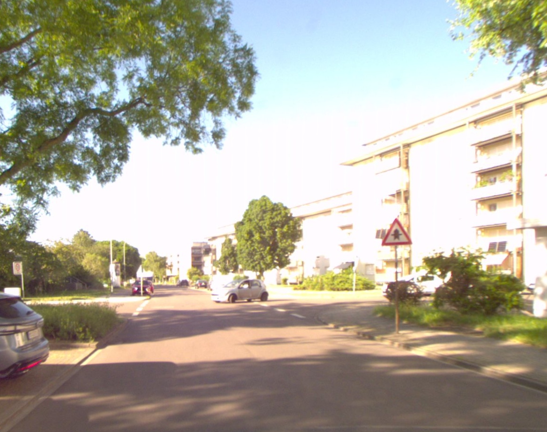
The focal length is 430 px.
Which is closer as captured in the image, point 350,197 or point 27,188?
point 27,188

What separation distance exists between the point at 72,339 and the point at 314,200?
68.8 m

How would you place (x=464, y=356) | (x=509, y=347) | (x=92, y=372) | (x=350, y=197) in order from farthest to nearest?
(x=350, y=197), (x=509, y=347), (x=464, y=356), (x=92, y=372)

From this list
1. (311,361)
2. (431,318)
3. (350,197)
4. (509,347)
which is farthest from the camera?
(350,197)

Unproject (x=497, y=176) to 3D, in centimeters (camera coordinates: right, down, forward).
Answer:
(2197, -351, 5138)

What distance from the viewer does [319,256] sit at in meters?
74.5

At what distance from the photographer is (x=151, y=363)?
26.5 ft

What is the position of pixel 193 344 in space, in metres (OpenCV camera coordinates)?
(-2.04, 3.19, 10.25)

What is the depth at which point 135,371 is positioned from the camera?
23.9ft

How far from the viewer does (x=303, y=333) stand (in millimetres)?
12872

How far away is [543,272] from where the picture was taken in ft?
43.1

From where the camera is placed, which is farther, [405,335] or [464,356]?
[405,335]

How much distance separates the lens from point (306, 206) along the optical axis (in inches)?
3160

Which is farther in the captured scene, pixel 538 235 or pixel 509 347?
pixel 538 235

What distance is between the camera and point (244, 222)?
56.7 metres

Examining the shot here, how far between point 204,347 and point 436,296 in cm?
852

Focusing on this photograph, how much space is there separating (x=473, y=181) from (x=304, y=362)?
4764cm

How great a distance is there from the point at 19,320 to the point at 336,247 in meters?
66.2

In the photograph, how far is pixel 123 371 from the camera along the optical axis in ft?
23.9

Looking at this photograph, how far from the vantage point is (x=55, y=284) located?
40791 mm

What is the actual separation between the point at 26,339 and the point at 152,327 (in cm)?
912

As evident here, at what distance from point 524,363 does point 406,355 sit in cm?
204

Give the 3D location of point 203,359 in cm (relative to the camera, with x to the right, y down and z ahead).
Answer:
(-147, 294, 843)
